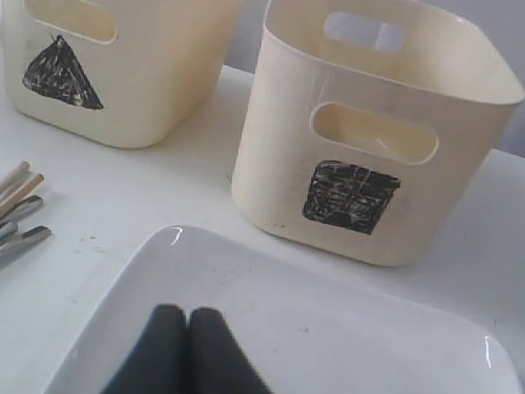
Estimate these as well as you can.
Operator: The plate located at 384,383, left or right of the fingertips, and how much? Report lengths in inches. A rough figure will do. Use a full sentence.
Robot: Seen from the wrist camera, the plate located at 384,383 is offset from the fingertips by 5 in to the right.
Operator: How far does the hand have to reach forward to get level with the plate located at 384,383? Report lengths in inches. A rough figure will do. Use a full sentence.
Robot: Measured along the approach axis, the fingertips are short of the plate located at 384,383 by 8 in.
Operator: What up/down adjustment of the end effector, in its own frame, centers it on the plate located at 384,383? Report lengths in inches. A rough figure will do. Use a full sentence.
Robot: Measured in the wrist cam image, the plate located at 384,383's vertical distance from the end effector's aim line is 6 in down.
